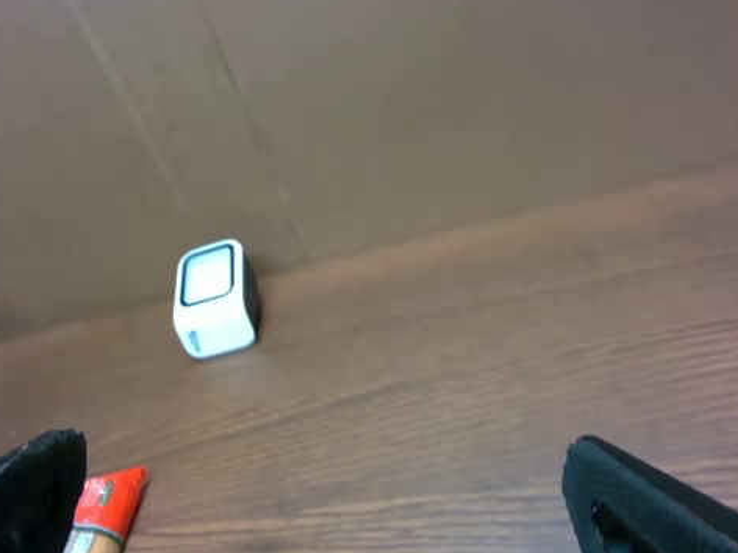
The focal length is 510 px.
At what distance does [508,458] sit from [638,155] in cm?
42.5

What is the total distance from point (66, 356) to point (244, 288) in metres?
0.328

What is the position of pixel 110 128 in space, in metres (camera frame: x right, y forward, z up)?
(-0.330, 0.615, 0.188)

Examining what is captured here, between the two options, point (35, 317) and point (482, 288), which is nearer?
point (482, 288)

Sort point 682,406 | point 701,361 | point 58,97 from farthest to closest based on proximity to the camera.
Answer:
point 58,97 > point 701,361 > point 682,406

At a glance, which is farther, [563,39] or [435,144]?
[435,144]

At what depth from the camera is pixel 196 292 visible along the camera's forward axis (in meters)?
0.594

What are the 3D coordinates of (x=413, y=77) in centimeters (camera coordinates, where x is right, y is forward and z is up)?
(4.9, 57.8, 22.6)

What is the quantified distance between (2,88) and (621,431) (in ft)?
2.477

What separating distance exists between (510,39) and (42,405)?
2.331 ft

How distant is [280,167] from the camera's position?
0.641 m

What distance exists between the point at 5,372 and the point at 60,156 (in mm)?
341

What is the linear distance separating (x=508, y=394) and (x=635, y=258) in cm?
21.5

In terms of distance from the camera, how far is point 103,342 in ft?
2.299

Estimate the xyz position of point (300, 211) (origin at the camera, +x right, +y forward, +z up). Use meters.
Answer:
(-0.092, 0.675, 0.087)

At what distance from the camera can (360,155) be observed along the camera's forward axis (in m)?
0.631

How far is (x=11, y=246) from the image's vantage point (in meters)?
0.718

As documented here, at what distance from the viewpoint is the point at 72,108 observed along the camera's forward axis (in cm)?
60.0

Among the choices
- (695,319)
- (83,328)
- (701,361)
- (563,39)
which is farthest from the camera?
(83,328)

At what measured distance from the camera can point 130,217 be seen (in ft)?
2.248

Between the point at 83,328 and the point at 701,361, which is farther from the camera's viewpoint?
the point at 83,328

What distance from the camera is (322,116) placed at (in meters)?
0.604

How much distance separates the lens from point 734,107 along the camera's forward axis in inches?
23.42
